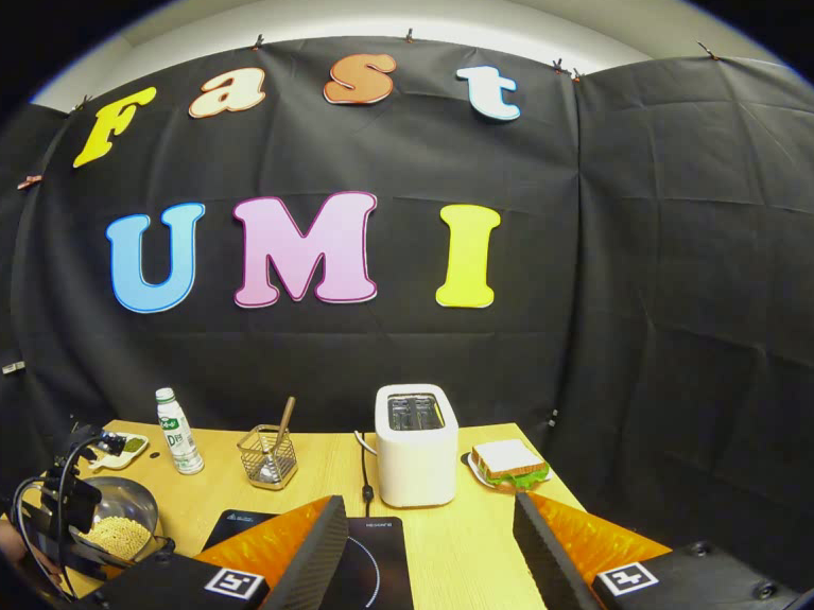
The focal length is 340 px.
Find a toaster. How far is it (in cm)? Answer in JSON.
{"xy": [414, 416], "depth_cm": 58.9}
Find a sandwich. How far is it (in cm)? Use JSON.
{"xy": [504, 458], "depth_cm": 59.5}
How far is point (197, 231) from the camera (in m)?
0.723
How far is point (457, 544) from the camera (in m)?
0.434
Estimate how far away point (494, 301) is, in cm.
98.5
